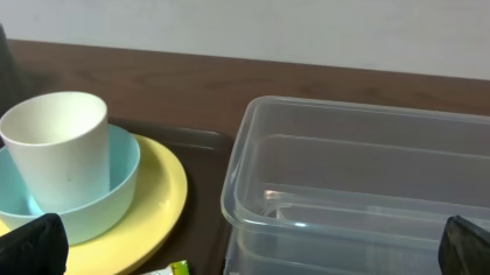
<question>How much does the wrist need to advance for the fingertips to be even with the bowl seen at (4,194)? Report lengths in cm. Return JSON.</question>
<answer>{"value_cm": 16.1}</answer>
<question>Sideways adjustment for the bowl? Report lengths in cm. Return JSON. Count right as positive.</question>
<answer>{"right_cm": -18.8}</answer>
